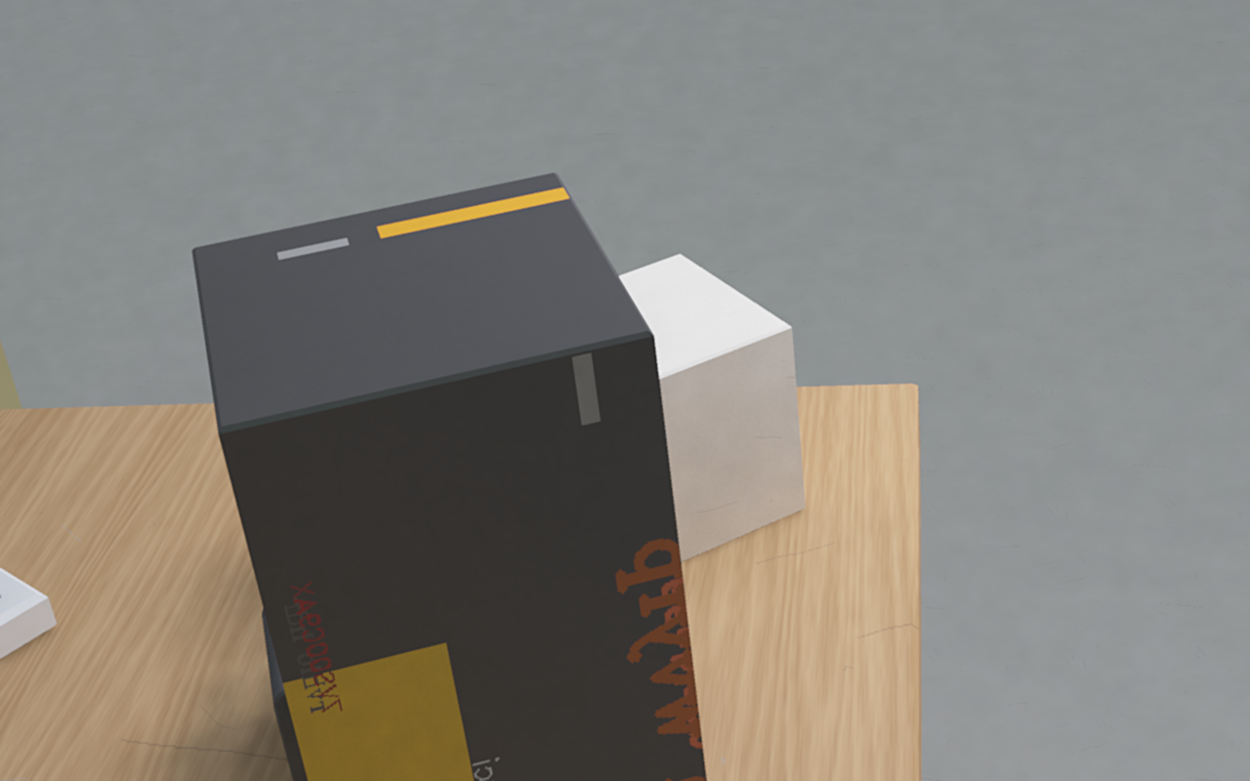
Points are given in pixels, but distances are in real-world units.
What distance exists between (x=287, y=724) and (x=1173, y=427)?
189.1 cm

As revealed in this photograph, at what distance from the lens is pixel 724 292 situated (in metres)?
0.567

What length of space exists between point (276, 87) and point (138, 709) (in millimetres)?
3118

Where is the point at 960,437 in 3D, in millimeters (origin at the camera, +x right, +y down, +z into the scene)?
(399, 56, 2250)

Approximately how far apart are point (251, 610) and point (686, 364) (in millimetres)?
152

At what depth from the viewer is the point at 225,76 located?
361.7cm

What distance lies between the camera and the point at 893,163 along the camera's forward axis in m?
2.939

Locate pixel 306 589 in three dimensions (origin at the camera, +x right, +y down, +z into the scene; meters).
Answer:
(-0.054, 0.034, 0.320)

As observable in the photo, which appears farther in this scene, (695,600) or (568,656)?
(695,600)

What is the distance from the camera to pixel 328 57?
143.58 inches

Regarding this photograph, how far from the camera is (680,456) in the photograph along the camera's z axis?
0.543 meters

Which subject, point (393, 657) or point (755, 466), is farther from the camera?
point (755, 466)

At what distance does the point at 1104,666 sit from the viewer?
186.8cm

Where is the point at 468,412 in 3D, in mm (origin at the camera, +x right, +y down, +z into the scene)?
(-26, 4, 312)

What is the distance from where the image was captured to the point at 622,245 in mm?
2797

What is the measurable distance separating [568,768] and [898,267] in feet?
7.657

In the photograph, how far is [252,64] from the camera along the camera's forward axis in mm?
3657

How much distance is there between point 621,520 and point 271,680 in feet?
0.590

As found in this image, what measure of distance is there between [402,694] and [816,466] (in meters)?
0.282

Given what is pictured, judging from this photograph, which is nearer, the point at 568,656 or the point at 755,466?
the point at 568,656

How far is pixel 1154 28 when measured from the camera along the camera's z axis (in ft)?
10.827
